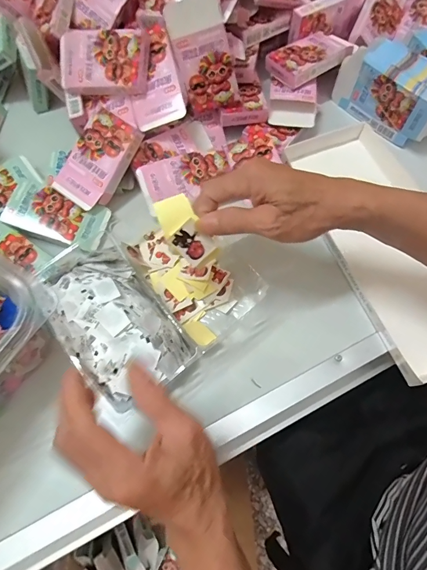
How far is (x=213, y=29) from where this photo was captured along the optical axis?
413 mm

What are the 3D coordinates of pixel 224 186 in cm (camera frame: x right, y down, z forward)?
(0.9, -8.3, 29.9)

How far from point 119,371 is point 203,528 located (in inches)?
6.17

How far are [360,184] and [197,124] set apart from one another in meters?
0.282

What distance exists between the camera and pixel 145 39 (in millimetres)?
427

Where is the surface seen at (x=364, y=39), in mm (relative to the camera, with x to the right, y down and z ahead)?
(222, -360, 523)

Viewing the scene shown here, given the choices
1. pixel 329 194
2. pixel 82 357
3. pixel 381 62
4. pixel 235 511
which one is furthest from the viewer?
pixel 235 511

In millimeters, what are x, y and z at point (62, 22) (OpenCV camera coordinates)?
(-205, -356, 484)

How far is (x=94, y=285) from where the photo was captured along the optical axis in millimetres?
384

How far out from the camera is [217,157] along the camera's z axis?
465mm

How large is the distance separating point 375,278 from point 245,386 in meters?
0.214

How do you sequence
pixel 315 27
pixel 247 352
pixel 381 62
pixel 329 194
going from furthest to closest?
pixel 315 27
pixel 381 62
pixel 247 352
pixel 329 194

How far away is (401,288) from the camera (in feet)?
1.458

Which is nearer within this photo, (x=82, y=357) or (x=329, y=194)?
(x=329, y=194)

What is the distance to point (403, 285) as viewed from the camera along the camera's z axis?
1.453 ft

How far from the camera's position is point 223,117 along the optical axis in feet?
1.625

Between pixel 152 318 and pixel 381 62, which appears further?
pixel 381 62

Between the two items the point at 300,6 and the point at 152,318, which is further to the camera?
the point at 300,6

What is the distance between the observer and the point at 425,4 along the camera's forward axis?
1.819ft

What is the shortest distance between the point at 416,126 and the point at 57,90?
49.1 centimetres

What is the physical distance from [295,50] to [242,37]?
0.253 ft

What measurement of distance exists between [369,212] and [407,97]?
274mm

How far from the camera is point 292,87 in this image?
498 mm
